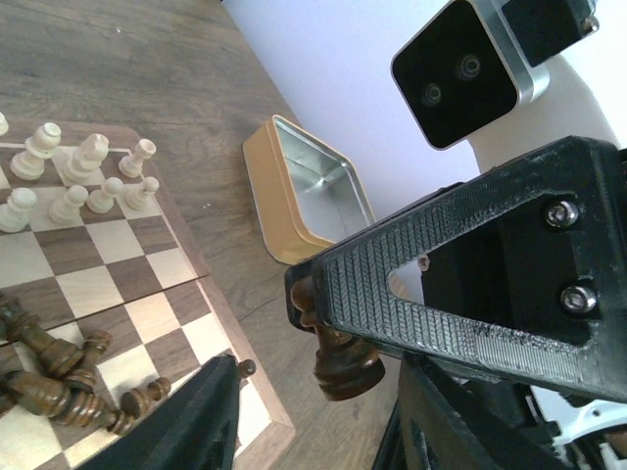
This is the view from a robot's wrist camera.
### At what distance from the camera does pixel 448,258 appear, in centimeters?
12.4 cm.

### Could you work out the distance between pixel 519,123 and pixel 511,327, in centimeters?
7.6 cm.

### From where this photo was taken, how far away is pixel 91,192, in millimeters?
257 mm.

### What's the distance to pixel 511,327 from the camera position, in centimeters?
10.7 cm.

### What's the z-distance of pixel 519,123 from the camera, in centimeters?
13.8 cm.

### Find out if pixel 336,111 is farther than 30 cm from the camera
Yes.

